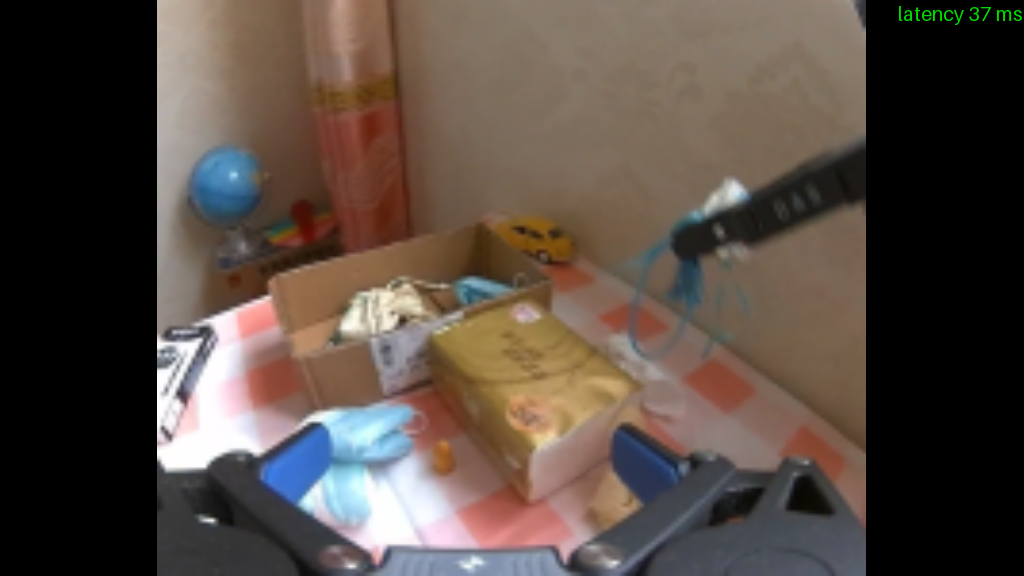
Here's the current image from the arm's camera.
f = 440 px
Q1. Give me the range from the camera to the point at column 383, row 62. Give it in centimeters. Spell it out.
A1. Eighty centimetres.

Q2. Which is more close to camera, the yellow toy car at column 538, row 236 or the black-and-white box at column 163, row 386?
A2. The black-and-white box.

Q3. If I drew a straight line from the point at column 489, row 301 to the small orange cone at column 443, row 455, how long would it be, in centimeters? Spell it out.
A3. Thirteen centimetres.

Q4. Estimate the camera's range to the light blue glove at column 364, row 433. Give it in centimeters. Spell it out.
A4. Twenty-three centimetres.

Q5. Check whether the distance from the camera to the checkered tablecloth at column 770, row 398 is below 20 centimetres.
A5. Nope.

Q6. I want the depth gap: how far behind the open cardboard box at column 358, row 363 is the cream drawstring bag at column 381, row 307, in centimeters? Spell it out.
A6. Nine centimetres.

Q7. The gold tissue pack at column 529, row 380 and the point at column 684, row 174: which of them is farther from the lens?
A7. The point at column 684, row 174.

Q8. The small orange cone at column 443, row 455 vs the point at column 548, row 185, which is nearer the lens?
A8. The small orange cone at column 443, row 455.

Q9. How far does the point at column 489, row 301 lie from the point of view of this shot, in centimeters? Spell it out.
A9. Thirty-five centimetres.

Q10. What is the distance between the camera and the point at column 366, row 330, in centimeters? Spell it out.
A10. Thirty-seven centimetres.

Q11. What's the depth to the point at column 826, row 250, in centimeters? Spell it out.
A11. Thirty centimetres.

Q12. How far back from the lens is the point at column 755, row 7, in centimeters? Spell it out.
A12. Twenty-seven centimetres.

